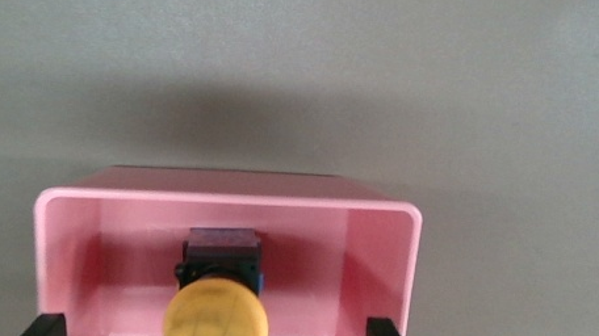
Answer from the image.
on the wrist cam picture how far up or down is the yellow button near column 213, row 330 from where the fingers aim Nudge it 1.0cm down.
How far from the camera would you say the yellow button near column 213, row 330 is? Looks like 18.4cm.
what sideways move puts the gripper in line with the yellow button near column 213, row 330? About 0.4cm to the left, I think.
